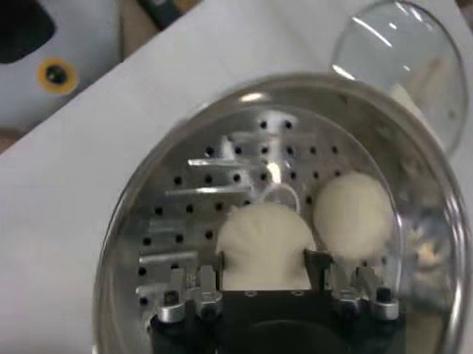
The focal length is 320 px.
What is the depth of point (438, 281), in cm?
28.9
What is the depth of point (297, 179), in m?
0.30
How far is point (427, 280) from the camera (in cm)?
29.7
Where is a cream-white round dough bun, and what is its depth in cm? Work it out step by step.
Location: (352, 212)
Endpoints: (339, 177), (368, 258)
Size in the image = √((368 - 339)² + (258 - 177)²) = 86 px
Physical size ≈ 7.4 cm
Depth = focal length · physical size / size in the image = 320 · 7.4 / 86 = 27.5 cm
